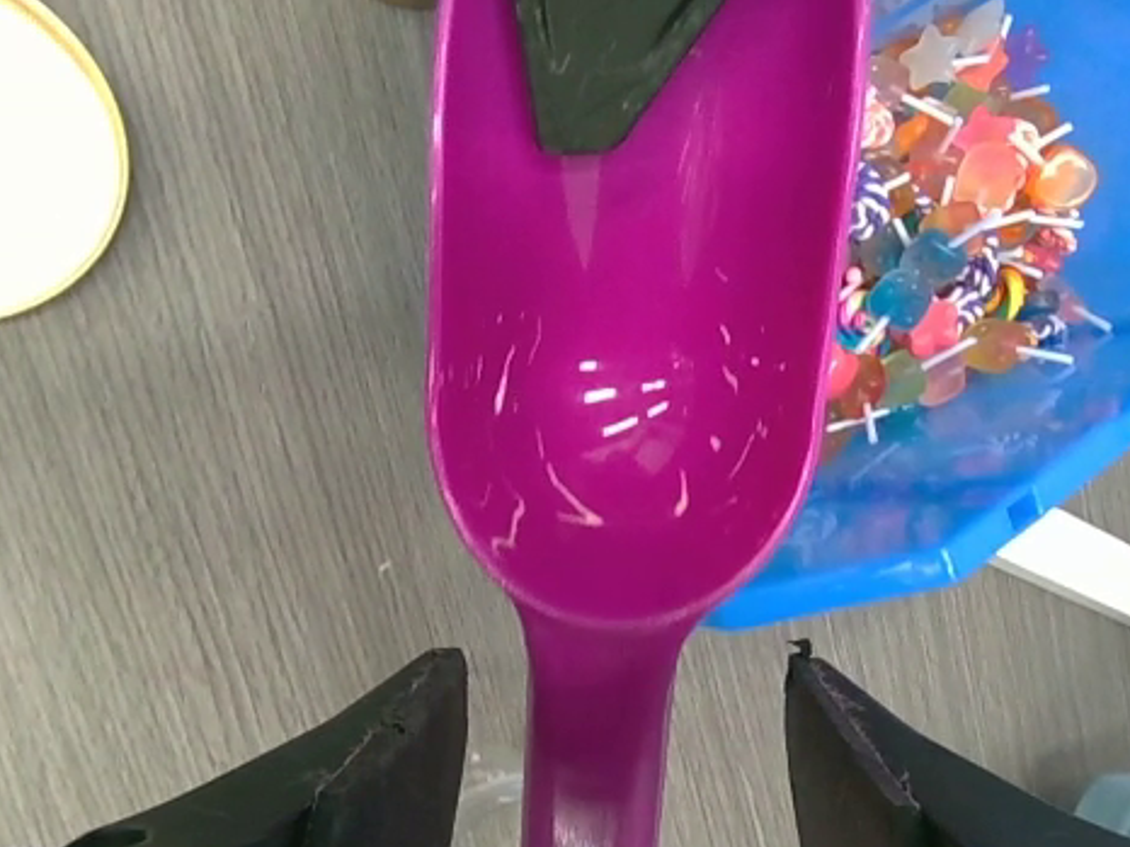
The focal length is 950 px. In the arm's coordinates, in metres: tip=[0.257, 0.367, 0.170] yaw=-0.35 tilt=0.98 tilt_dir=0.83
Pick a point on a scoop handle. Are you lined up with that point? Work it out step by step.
Scoop handle: at (602, 683)
Where the gripper would land, going straight down: (623, 681)
Gap right in the picture ≈ -0.007 m
Gap up in the picture ≈ 0.001 m
Picture right, in the arm's axes = (cos(yaw), sin(yaw)) = (cos(-0.35), sin(-0.35)) = (0.939, -0.343)
Picture up, in the arm's axes = (-sin(yaw), cos(yaw)) = (0.343, 0.939)
Move = gap right · picture right + gap up · picture up = -0.007 · (0.939, -0.343) + 0.001 · (0.343, 0.939) = (-0.006, 0.003) m
Target = tip + move = (0.257, 0.367) + (-0.006, 0.003) = (0.251, 0.370) m
Distance to move = √((-0.006)² + 0.003²) = 0.007 m
Lined up (within 0.02 m)? 0.007 < 0.02, so yes
